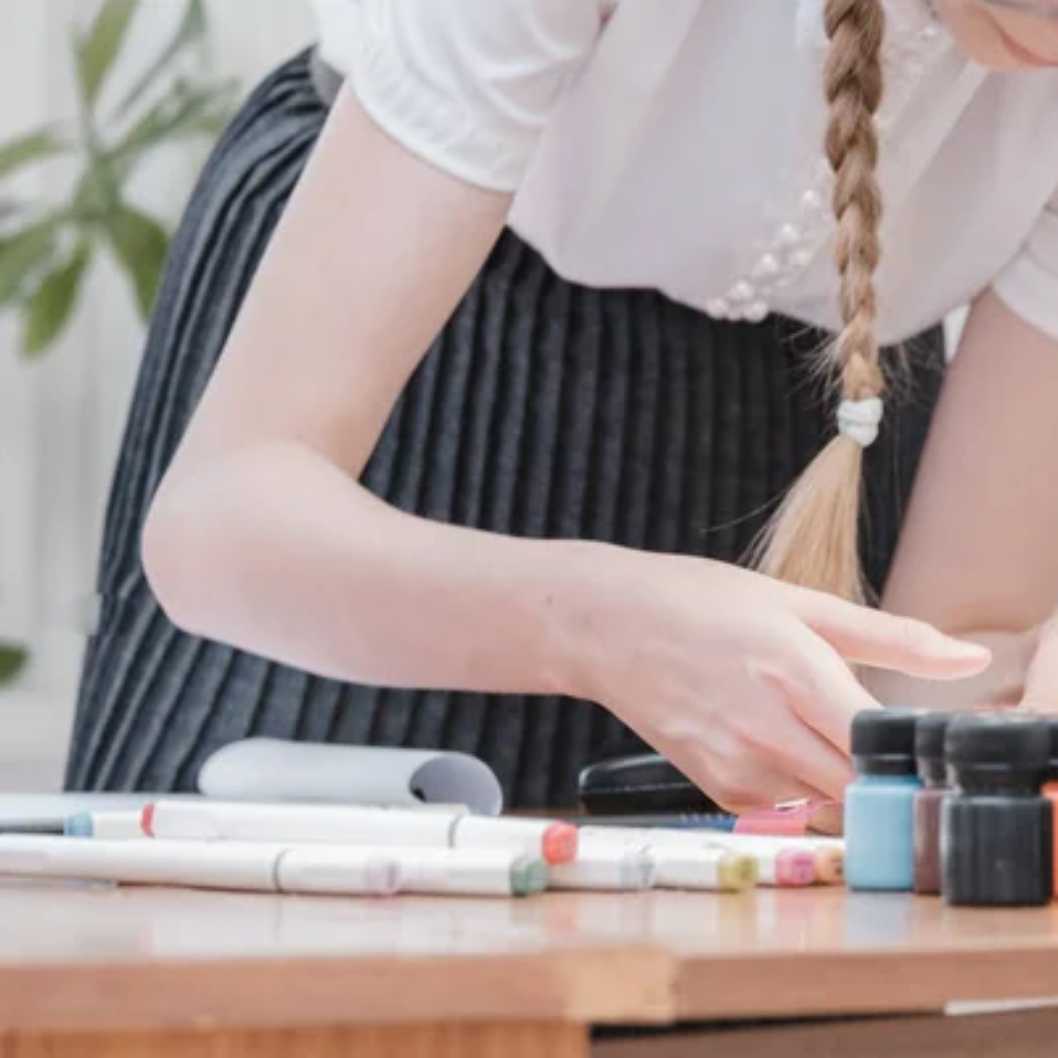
Looking through the camera, the marker pen at pixel (355, 829) is about 1.16 meters away.
A string stretched from the marker pen at pixel (355, 829) to pixel (466, 85) would measure 0.54 meters.
The direct distance between pixel (194, 495) and pixel (310, 382) works out to 0.07 meters.
As far as I can tell, pixel (310, 382) is 1.59 meters from the camera.
Looking through the camera, pixel (435, 620) is about 1.54 meters away.
The scene depth at pixel (194, 495) is 1.60 meters.
